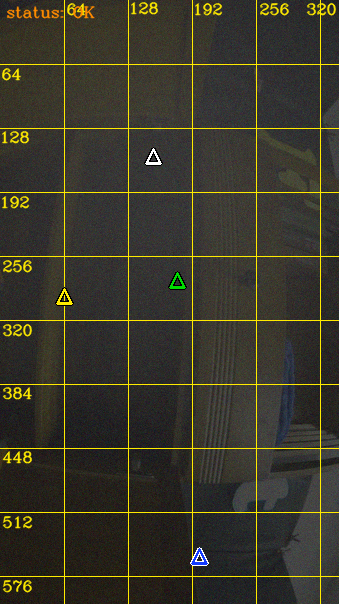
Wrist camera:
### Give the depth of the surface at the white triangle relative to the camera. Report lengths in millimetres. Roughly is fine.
approx. 519 mm

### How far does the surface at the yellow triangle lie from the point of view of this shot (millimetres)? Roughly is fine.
approx. 468 mm

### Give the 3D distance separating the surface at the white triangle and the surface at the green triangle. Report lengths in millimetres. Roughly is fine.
approx. 360 mm

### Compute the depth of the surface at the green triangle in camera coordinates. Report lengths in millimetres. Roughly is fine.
approx. 798 mm

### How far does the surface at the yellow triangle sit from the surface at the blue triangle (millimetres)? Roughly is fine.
approx. 1177 mm

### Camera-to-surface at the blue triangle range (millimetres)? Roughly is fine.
approx. 871 mm

